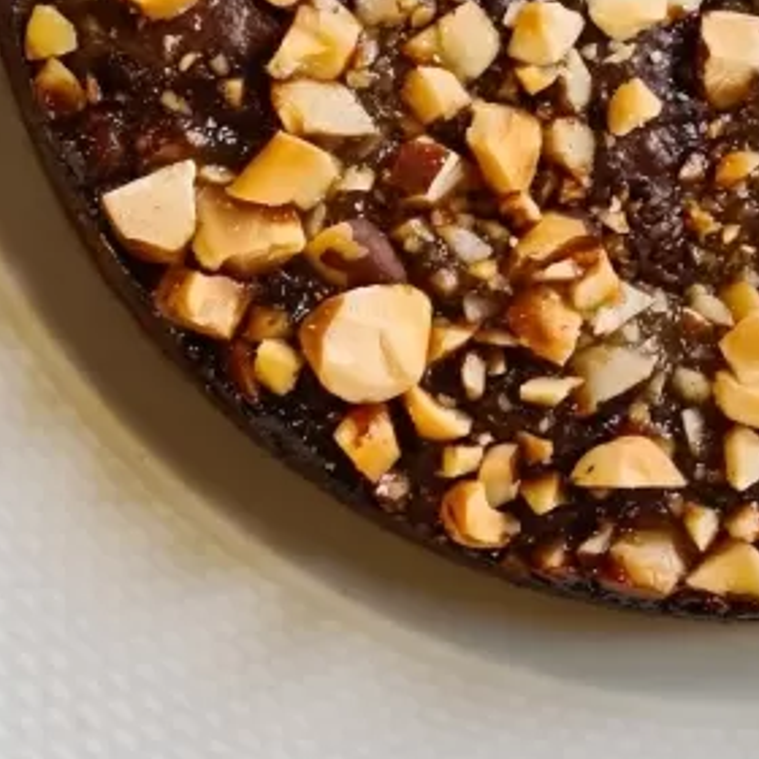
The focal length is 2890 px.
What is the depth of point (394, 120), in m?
0.310
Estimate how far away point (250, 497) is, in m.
0.341
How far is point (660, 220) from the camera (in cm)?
31.2
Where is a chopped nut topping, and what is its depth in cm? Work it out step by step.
Location: (370, 342)
Opposite edges: (313, 370), (432, 310)
Apparent span = sqrt((432 - 313)**2 + (370 - 310)**2) = 133 px
Real span ~ 1.4 cm
Depth = focal length * real span / apparent span = 2890 * 1.4 / 133 = 30.4 cm
